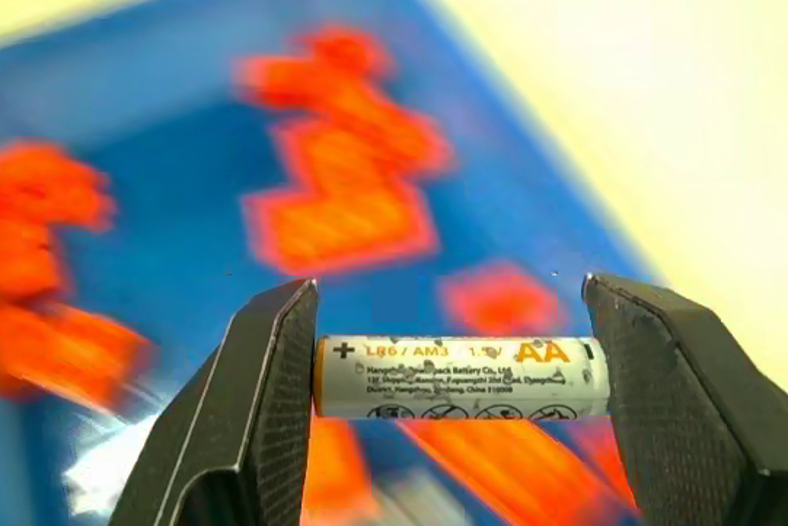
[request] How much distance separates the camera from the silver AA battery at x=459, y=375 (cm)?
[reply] About 9.2 cm.
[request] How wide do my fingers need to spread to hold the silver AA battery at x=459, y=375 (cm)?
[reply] About 1.3 cm.
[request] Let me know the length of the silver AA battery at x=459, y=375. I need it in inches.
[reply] About 1.8 in.
